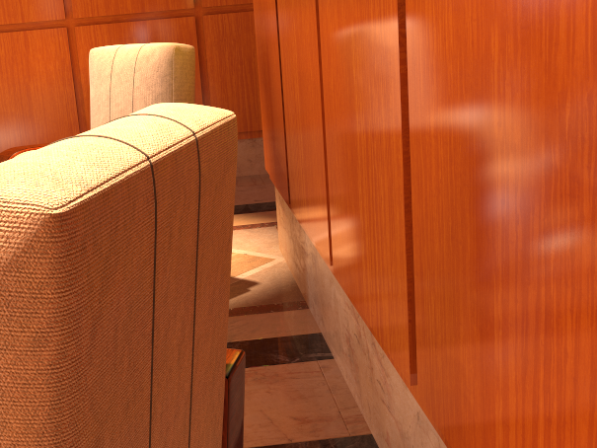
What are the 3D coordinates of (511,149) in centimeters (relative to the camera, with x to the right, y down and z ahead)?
(25, -9, 104)

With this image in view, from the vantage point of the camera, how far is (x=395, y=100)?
154 centimetres

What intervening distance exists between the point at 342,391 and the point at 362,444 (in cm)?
31

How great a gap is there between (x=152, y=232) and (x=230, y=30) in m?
4.85

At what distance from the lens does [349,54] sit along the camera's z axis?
6.14 ft

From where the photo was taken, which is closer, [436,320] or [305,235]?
[436,320]

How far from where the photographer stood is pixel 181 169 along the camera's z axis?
2.90 ft

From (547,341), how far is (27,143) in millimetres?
4936

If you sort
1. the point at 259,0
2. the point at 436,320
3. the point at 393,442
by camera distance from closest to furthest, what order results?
the point at 436,320
the point at 393,442
the point at 259,0

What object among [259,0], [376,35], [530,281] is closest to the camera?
[530,281]

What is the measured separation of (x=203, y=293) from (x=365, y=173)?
0.87 metres

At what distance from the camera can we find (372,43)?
5.45ft

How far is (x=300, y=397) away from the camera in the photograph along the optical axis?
246cm

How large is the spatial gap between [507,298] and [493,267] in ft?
0.17

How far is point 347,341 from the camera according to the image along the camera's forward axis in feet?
8.04

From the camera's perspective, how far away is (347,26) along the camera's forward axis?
1864 mm

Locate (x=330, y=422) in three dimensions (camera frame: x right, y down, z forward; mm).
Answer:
(82, 521, 2301)

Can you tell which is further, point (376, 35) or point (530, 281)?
point (376, 35)

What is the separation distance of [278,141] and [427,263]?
1.91m

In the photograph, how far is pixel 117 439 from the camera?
78cm

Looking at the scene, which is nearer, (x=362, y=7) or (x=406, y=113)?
(x=406, y=113)

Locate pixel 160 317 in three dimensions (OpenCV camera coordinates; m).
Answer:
(-0.14, 0.09, 0.86)

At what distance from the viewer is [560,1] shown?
877mm
